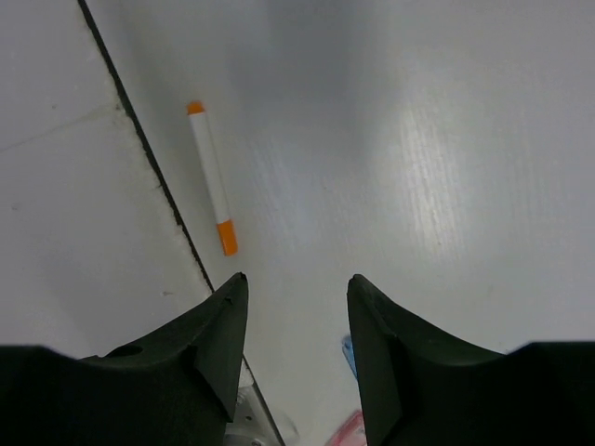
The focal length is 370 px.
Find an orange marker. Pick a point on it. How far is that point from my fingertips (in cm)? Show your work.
Where the fingertips would meet: pixel (297, 280), depth ≈ 14.9 cm
Orange marker: pixel (197, 115), depth ≈ 26.7 cm
Ahead = object depth - fingertip depth = 26.7 - 14.9 = 11.8 cm
Right of the fingertips ≈ -7.5 cm
Down from the fingertips ≈ -10.4 cm
Total distance = √(ahead² + right² + down²) = √(11.8² + (-7.5)² + (-10.4)²) = 17.4 cm
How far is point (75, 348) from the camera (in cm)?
39.0
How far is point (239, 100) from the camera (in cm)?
26.0
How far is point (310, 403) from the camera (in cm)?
37.4
